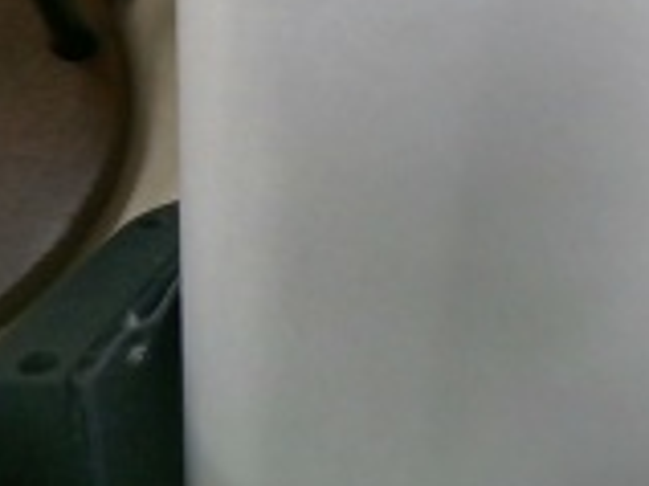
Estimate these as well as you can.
Question: From where this photo was taken, how far away is the surface at x=124, y=443 in centimetres? Leave out the unit.
Answer: 7.3

Question: Depth of the surface at x=222, y=263 from the viewer in centimetres? Leave out the unit.
Answer: 6.5

Question: How far does the surface at x=222, y=263 sit from the surface at x=153, y=144 in centimetres? Leave out the unit.
Answer: 13.4

Question: For this image, is the surface at x=434, y=243 less than 4 centimetres away from the camera? Yes or no?
Answer: no

Question: I want to know how far the surface at x=38, y=10 is from the camera. [centimetres] Leave out the unit.
Answer: 17.4

